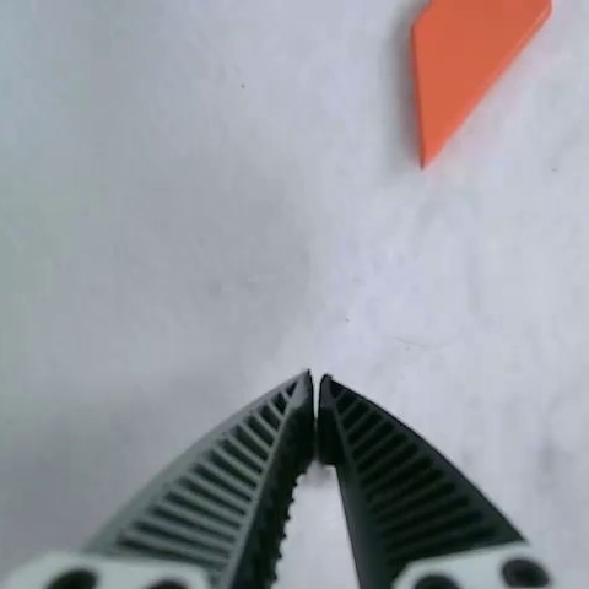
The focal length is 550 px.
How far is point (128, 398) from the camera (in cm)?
15.7
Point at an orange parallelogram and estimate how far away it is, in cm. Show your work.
Location: (474, 61)
Opposite edges: (412, 23), (491, 87)
Size in pixels = sqrt((491 - 412)^2 + (87 - 23)^2) = 102 px
Real size: about 2.5 cm
Distance = focal length * real size / size in pixels = 550 * 2.5 / 102 = 13.5 cm
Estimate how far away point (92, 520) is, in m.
0.160
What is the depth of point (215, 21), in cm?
15.0
